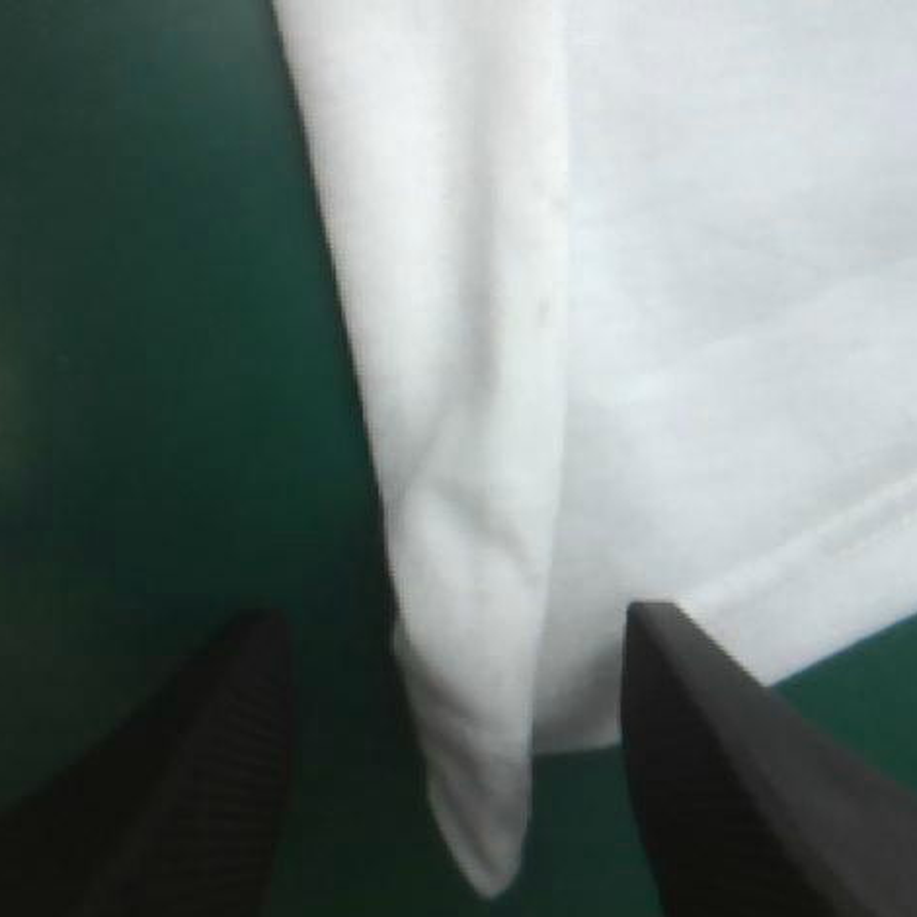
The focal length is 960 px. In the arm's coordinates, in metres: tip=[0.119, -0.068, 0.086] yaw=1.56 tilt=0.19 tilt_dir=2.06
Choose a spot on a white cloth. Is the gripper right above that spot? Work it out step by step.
White cloth: at (713, 281)
Going straight down, the gripper lands at: (463, 673)
Gap right in the picture ≈ 0.036 m
Gap up in the picture ≈ 0.045 m
Picture right, in the arm's axes = (cos(yaw), sin(yaw)) = (cos(1.56), sin(1.56)) = (0.011, 1.000)
Picture up, in the arm's axes = (-sin(yaw), cos(yaw)) = (-1.000, 0.011)
Move = gap right · picture right + gap up · picture up = 0.036 · (0.011, 1.000) + 0.045 · (-1.000, 0.011) = (-0.045, 0.036) m
Target = tip + move = (0.119, -0.068) + (-0.045, 0.036) = (0.074, -0.032) m
Distance to move = √((-0.045)² + 0.036²) = 0.058 m
Lined up (within 0.02 m)? 0.058 ≥ 0.02, so no
